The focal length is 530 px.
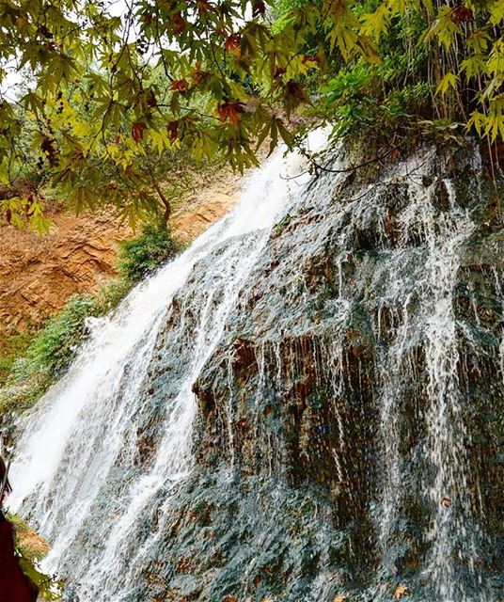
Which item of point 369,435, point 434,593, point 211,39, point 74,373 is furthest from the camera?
point 74,373

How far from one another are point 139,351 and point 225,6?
574 centimetres

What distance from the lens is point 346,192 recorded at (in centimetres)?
621

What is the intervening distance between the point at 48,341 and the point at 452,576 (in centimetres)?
860

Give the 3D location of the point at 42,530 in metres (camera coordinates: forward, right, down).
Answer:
(6.12, -2.41, 2.65)

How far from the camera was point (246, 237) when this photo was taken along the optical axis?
7.52 metres

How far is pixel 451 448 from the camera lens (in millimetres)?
4066

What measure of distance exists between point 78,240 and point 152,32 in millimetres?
11248

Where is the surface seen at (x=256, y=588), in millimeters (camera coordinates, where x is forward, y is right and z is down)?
(4074, 32, 2204)

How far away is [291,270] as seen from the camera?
565cm

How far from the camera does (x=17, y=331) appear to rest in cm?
1218

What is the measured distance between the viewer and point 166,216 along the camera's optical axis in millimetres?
1886

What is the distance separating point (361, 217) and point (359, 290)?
0.93 meters

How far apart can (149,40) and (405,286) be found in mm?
3387

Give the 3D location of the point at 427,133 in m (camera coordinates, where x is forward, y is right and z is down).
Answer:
(5.53, 1.83, -1.75)

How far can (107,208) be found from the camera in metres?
13.0

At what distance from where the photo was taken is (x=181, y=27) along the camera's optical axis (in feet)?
6.65

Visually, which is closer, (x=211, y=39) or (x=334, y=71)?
(x=211, y=39)

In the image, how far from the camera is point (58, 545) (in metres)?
5.57

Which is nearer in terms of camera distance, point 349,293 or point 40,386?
point 349,293

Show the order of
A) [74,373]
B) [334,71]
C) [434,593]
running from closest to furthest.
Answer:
[434,593] < [334,71] < [74,373]

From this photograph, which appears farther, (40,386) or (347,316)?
(40,386)

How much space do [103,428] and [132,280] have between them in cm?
514
